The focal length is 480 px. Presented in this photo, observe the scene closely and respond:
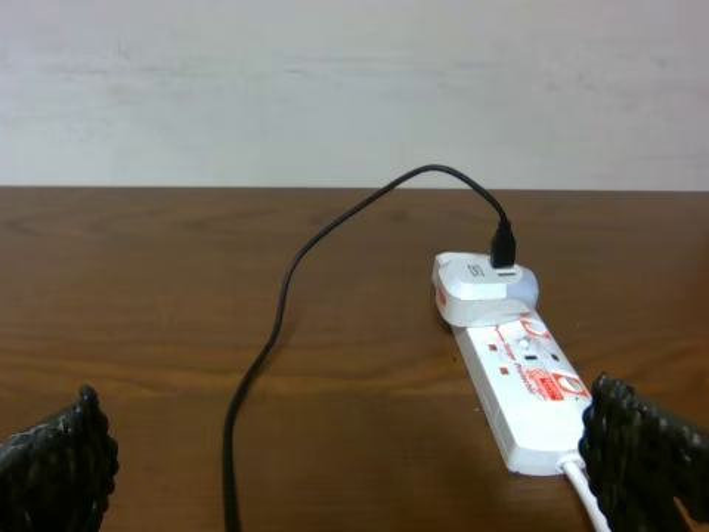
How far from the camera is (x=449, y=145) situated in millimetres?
597

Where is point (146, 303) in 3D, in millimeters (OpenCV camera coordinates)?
(-174, 32, 395)

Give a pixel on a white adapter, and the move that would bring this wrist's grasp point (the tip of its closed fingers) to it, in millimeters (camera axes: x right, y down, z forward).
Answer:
(483, 285), offset (92, -21, 240)

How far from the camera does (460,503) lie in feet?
0.846

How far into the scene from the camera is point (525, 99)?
0.570 metres

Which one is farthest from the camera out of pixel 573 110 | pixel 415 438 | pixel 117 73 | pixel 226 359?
pixel 573 110

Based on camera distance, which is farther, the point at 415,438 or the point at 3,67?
the point at 3,67

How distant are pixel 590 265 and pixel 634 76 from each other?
0.251 meters

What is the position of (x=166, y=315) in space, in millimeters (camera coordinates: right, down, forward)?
(-152, 40, 383)

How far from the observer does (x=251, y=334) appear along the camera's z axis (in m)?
0.367

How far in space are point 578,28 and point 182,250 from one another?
487 mm

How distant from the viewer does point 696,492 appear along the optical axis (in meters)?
0.066

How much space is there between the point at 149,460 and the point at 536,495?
217 mm

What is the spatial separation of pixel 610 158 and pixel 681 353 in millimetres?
324

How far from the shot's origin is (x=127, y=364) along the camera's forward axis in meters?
0.336

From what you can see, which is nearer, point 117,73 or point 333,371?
point 333,371

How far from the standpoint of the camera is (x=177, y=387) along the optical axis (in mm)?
319

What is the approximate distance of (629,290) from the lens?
17.48 inches
